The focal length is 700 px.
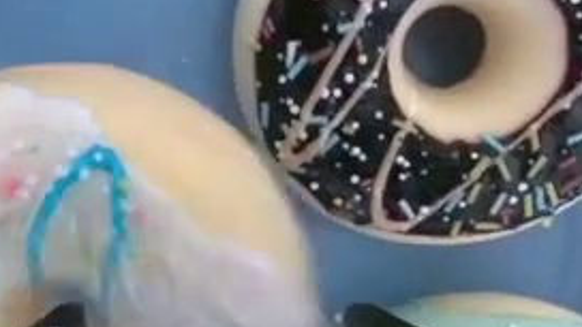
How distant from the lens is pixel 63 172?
130 mm

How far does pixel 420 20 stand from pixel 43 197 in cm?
8.6

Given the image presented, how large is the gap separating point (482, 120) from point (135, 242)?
0.245 feet

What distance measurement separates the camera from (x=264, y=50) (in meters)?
0.141

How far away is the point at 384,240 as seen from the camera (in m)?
0.177

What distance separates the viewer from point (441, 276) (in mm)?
182

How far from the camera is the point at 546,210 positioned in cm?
15.8

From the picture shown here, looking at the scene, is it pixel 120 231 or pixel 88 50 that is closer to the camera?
pixel 120 231

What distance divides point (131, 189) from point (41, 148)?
19 mm

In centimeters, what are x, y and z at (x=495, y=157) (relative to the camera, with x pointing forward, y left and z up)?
(15.3, -4.0, 0.1)

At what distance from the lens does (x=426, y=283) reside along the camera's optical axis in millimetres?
181

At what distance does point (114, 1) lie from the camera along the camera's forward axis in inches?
6.12

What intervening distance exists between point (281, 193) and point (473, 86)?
0.147 ft

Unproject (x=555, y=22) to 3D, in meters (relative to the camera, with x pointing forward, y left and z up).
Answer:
(0.147, -0.049, 0.026)

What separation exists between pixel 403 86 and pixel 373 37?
13 mm

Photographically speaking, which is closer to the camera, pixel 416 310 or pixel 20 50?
pixel 20 50

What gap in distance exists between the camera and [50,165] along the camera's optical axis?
12.9 centimetres

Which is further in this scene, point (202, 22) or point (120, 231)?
point (202, 22)

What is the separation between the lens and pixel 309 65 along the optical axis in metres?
0.141

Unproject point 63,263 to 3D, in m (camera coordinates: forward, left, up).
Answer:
(0.134, 0.046, -0.020)

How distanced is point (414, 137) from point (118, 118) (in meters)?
0.060
